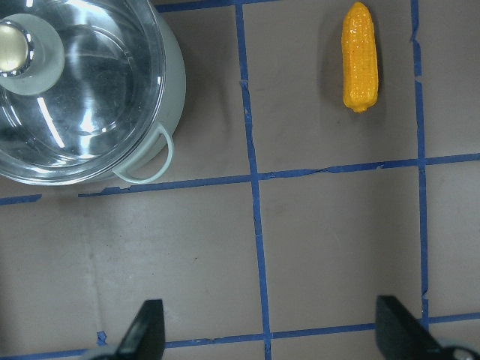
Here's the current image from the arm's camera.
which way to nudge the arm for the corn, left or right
right
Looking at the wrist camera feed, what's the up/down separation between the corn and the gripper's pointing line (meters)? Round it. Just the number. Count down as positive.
-0.20
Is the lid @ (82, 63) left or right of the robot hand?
left
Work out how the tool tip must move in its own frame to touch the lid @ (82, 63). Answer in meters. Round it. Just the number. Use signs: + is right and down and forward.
-0.19, -0.17, 0.24
